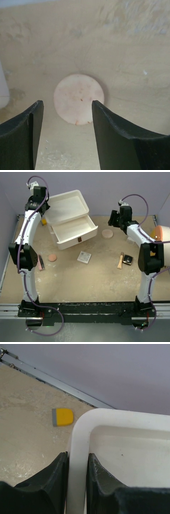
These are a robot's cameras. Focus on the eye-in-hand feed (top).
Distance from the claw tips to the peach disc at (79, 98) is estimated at 4.3 inches.
